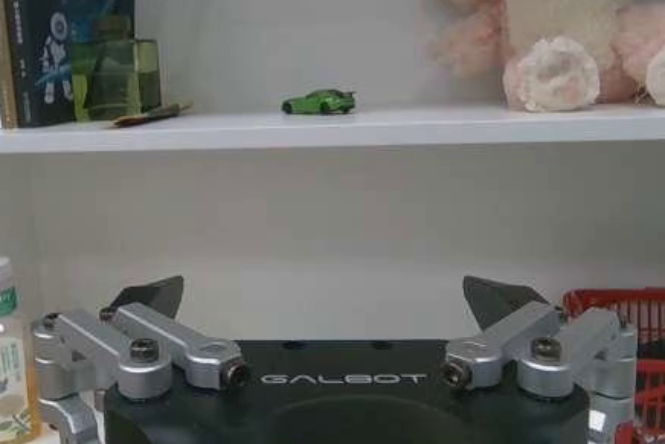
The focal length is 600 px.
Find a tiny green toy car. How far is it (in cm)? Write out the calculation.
Pixel: (321, 99)
Endpoints: (282, 102), (356, 102)
Size in pixels = 356 - 282 = 74 px
Actual size ≈ 7.8 cm
Distance from the camera = focal length * actual size / size in pixels = 600 * 7.8 / 74 = 63.2 cm
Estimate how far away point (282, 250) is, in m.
0.797
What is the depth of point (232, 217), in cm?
80.5
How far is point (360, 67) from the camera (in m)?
0.737
